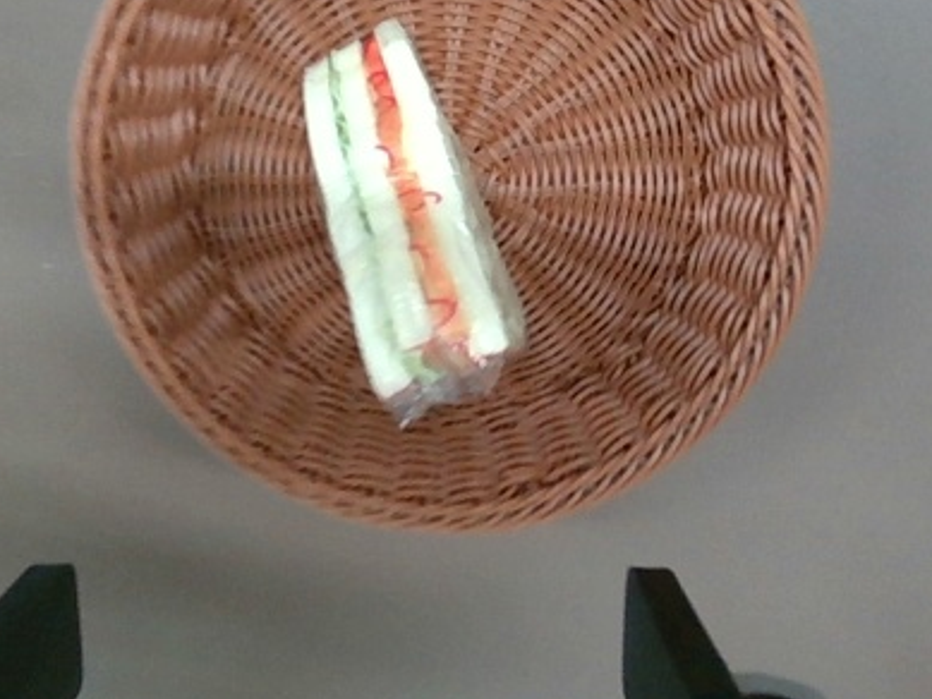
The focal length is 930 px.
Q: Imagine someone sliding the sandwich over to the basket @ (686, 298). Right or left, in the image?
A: right
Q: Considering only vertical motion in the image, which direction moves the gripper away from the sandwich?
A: down
